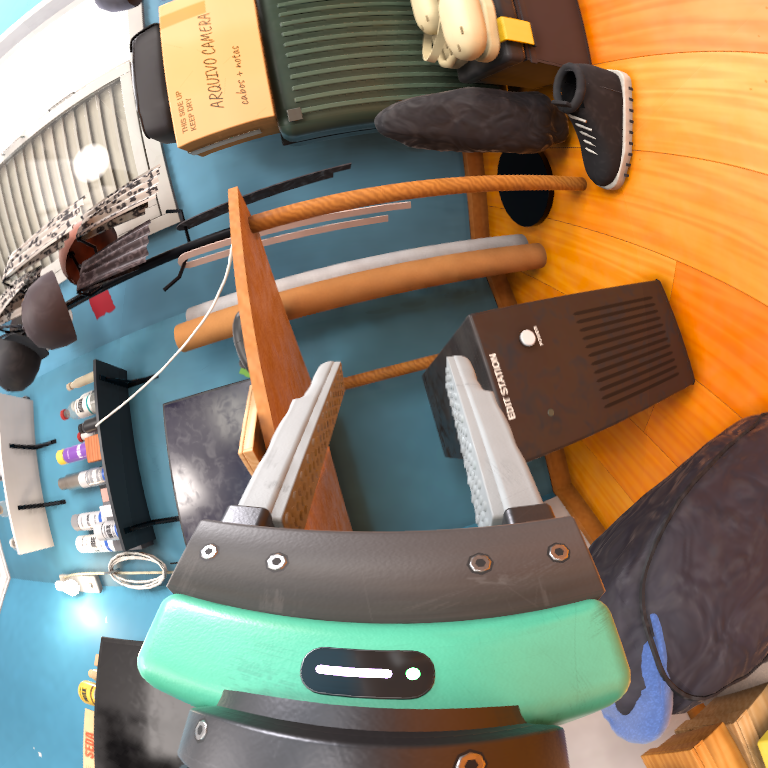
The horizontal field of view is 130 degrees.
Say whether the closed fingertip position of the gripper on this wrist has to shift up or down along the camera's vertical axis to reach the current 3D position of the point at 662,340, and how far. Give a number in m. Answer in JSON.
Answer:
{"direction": "up", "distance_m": 0.067}

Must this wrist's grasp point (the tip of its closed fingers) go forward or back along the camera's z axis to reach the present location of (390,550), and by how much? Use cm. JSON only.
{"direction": "back", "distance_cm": 11.2}

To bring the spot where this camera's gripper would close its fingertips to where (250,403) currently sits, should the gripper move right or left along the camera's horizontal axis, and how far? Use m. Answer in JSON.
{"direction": "left", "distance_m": 0.173}

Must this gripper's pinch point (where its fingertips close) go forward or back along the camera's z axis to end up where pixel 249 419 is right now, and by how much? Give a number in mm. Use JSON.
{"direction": "forward", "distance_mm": 205}

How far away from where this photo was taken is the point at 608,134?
37.7 centimetres

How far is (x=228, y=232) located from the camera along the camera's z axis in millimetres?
664

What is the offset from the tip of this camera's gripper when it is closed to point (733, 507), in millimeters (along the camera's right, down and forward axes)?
(323, 121, 10)

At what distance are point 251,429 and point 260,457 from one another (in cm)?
4.6

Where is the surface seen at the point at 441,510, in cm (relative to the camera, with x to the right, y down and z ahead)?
(16.3, 35.9, 90.4)

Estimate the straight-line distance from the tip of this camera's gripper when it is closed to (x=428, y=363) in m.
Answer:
0.721

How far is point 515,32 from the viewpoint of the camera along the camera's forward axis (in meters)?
0.307

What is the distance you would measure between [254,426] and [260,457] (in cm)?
4.7

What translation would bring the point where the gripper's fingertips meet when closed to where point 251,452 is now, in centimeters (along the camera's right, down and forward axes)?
(-14.4, 7.7, 16.2)

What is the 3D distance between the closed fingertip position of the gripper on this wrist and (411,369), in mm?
712

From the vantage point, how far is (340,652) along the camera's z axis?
0.038 m

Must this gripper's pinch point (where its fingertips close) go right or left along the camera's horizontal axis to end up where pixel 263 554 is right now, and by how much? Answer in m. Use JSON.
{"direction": "left", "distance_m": 0.028}

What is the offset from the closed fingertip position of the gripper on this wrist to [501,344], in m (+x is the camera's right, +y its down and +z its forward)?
(0.142, -0.045, 0.236)

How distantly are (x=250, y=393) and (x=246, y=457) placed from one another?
4.43 inches

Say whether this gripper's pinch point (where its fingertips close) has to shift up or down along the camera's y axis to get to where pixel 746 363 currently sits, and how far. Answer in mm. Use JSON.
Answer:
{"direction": "up", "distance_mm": 27}

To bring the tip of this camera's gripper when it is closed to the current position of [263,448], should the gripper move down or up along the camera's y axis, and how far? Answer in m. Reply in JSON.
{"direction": "down", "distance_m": 0.087}
